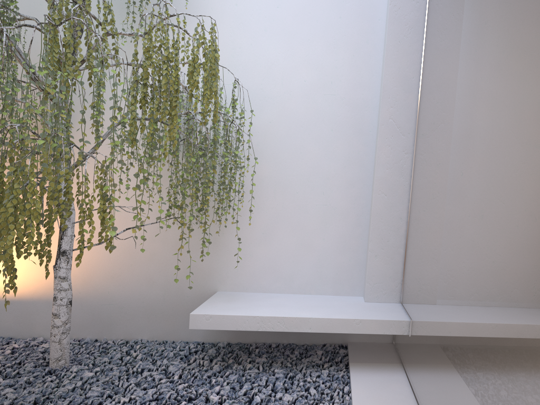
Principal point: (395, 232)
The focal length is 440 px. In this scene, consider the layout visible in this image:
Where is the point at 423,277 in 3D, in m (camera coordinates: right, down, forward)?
(0.18, 0.28, 2.75)

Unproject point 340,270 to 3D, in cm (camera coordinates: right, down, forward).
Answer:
(-44, 32, 365)

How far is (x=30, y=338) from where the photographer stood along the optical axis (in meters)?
3.39

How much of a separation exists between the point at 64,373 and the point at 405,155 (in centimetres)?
268

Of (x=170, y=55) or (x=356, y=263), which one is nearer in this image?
(x=170, y=55)

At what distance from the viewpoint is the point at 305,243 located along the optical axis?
360 cm

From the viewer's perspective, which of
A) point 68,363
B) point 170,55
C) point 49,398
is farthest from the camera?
point 68,363

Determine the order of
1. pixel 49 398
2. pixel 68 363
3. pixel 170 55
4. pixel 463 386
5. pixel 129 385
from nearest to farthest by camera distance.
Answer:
pixel 463 386, pixel 170 55, pixel 49 398, pixel 129 385, pixel 68 363

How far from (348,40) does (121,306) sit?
2.71 meters

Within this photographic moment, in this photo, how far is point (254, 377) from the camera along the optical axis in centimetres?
296

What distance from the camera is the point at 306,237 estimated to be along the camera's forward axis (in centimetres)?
360

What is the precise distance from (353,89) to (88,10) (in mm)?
1807

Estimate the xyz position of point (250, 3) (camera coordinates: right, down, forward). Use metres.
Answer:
(-1.14, -1.75, 3.40)

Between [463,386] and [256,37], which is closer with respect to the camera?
[463,386]

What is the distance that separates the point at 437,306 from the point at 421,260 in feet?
1.90

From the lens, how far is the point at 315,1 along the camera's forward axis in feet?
11.3

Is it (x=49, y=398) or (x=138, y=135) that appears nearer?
(x=49, y=398)

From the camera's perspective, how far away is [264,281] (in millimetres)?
3580

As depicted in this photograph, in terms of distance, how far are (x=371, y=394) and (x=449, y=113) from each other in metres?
1.73

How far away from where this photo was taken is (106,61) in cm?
225

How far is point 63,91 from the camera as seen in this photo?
6.66 ft

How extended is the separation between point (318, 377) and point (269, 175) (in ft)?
5.25

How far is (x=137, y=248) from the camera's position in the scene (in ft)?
11.3
